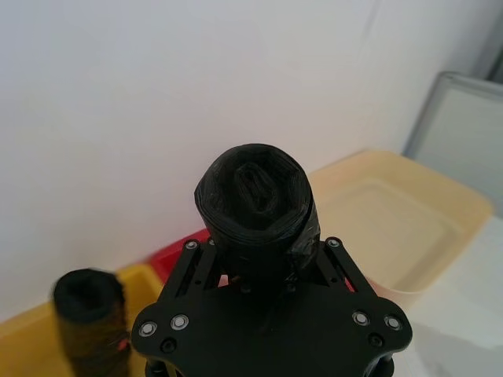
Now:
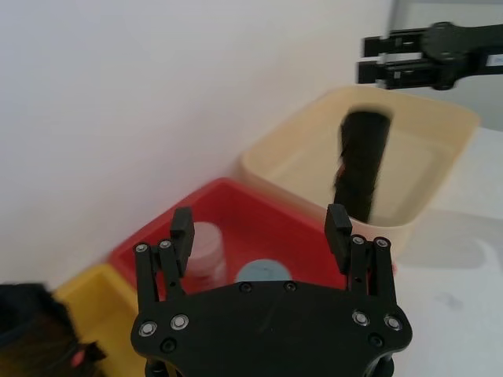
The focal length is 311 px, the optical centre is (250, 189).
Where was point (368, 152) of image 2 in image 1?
moved
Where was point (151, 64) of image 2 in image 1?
[230, 106]
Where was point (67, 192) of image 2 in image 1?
[138, 198]
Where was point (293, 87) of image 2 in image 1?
[333, 141]
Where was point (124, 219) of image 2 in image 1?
[171, 229]
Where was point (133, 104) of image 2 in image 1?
[208, 135]
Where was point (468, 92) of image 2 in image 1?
[487, 178]
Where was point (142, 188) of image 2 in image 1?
[192, 205]
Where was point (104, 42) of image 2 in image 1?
[203, 84]
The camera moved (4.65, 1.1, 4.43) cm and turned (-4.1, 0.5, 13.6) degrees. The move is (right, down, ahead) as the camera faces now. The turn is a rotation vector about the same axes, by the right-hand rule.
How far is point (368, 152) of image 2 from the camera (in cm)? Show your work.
Same point in image 1: it moved, so can't triangulate
Estimated depth ≈ 30.2 cm
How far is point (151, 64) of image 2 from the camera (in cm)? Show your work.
Same point in image 1: (230, 106)
Lens distortion: small
Without the rotation = (230, 106) rotated by (4.1, -0.5, -13.6) degrees = (205, 89)
Parallax in x = 205 - 151 = 54 px
Pixels from centre = 205 - 250 = -45 px
Depth = (focal length · move right - pixels from centre · move ahead) / parallax = (311 · 4.65 - (-45) · 4.43) / 54 = (1446.15 - (-199.35)) / 54 = 1645.5 / 54 = 30.5 cm
